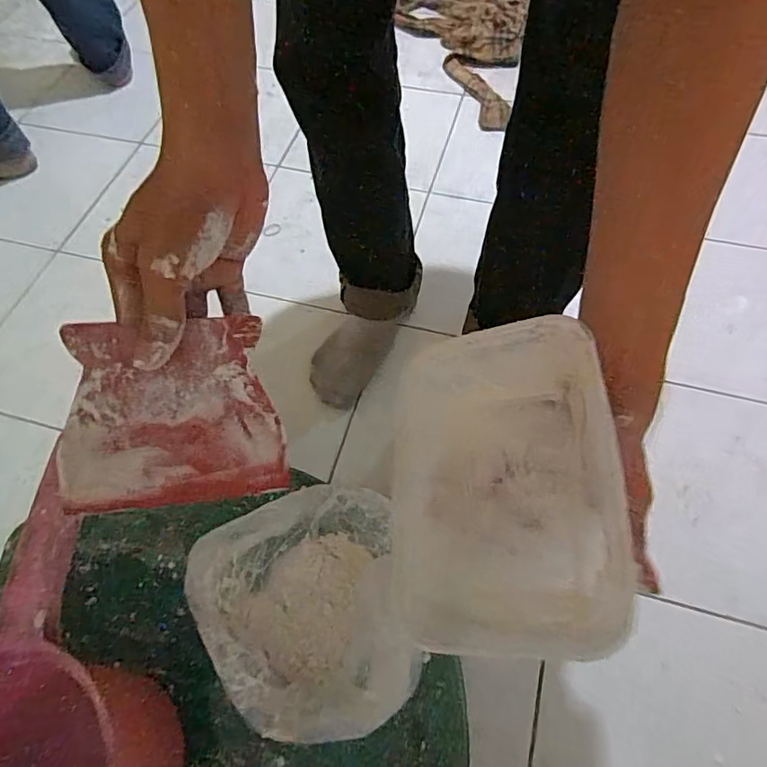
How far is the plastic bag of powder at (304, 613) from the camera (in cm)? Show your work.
Opposite edges: (280, 496), (340, 742)
Actual size ~ 15.9 cm
Apparent size = sqrt((340 - 280)**2 + (742 - 496)**2) = 253 px
Focal length ~ 510 px
Depth = focal length * actual size / apparent size = 510 * 15.9 / 253 = 32.1 cm
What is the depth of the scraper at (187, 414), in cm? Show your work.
Opposite edges: (58, 443), (285, 443)
Actual size ~ 13.2 cm
Apparent size = 285 - 58 = 227 px
Depth = focal length * actual size / apparent size = 510 * 13.2 / 227 = 29.7 cm
